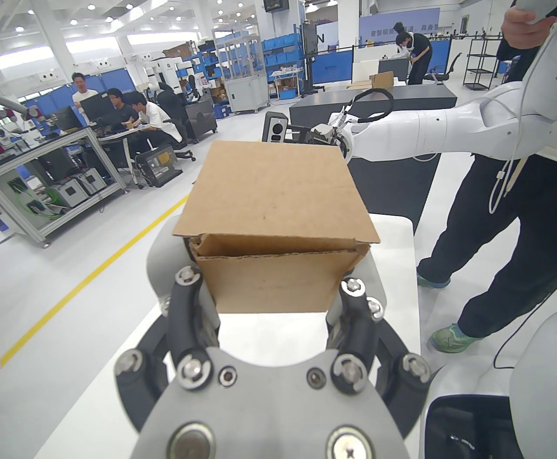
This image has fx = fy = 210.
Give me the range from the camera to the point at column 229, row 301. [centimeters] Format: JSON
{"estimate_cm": 12.2}
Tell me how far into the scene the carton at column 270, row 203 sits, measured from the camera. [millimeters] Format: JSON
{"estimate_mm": 95}
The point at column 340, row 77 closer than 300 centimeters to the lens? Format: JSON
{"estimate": false}
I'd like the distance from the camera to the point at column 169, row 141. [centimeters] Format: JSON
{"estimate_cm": 320.6}
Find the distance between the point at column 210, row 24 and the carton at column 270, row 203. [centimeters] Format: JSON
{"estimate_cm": 890.0}
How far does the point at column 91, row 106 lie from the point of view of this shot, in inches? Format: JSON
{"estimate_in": 94.1}
